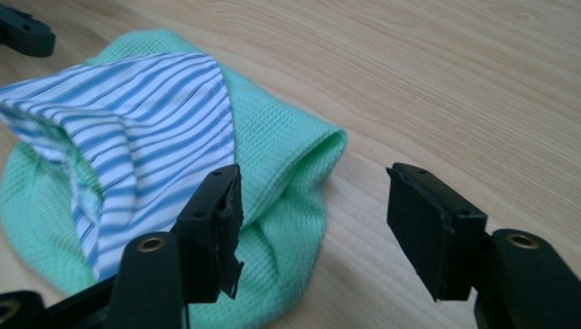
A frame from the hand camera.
* **3D distance between the point at (435,292) and the point at (230,48):** 19.4 centimetres
* **depth to the point at (230,48):** 21.0 centimetres
* **Distance (the point at (369,192), the point at (535,251)):** 9.1 centimetres
* **Euclidean the point at (424,43)–the point at (107,176):** 21.4 centimetres
* **camera-to-point at (369,192) distance:** 15.1 centimetres
* **the point at (424,43) range from camera:** 21.1 centimetres
* **the point at (435,292) distance from viewpoint:** 7.2 centimetres
